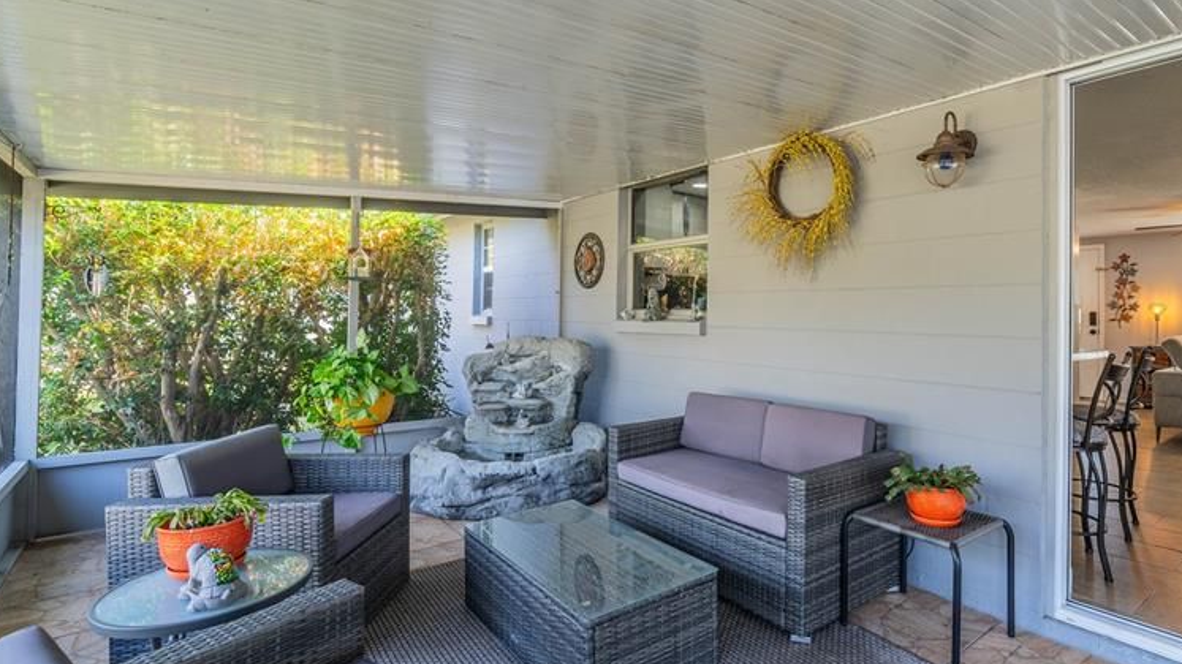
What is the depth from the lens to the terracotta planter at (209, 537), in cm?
206.8
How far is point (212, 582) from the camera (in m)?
1.97
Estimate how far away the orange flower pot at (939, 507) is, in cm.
267.4
